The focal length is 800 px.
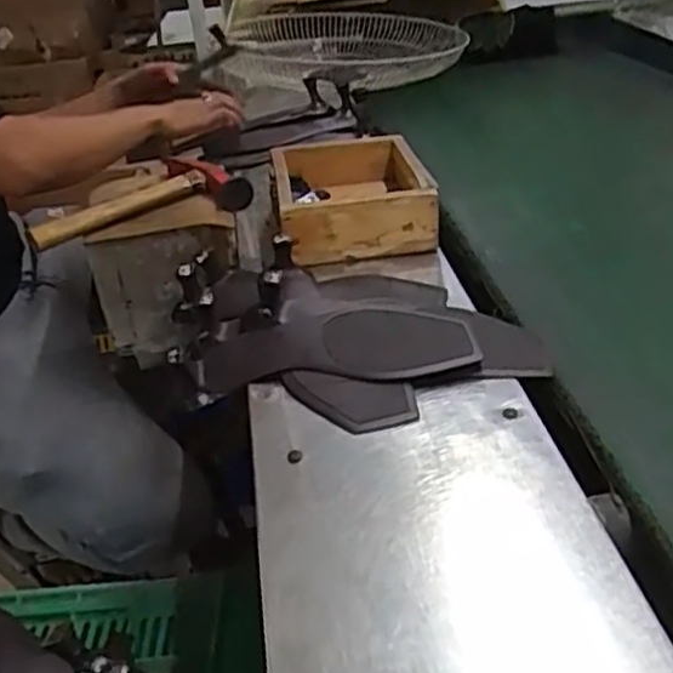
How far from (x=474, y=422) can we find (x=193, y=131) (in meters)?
0.70

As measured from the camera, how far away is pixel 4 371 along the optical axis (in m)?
0.90

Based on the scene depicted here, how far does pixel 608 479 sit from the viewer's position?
52.3 centimetres

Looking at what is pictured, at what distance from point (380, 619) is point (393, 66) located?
40.30 inches

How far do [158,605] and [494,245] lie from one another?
47.7 centimetres

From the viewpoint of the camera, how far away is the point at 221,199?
0.83m

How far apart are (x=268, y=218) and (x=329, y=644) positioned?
1.823ft

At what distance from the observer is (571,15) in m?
1.69

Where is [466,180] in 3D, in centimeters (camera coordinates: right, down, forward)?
(16.2, -19.5, 98.9)

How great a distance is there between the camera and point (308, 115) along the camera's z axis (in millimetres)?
1146

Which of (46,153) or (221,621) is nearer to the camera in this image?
(221,621)

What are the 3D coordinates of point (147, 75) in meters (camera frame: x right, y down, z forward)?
(-0.258, -0.356, 1.088)

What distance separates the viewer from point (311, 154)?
2.872ft

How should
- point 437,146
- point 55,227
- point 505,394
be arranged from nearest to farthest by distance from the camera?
point 505,394 → point 55,227 → point 437,146

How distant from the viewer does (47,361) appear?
925 mm

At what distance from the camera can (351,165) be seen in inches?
35.17

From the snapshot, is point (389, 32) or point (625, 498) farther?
point (389, 32)

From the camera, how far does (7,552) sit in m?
1.15

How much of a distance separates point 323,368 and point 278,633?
0.744ft

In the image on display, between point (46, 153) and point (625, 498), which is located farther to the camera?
point (46, 153)

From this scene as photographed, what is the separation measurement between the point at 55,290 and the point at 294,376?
20.80 inches

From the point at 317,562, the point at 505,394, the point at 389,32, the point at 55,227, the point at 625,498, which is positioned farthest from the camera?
the point at 389,32

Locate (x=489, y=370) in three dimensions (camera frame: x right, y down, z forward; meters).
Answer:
(0.114, 0.025, 0.596)
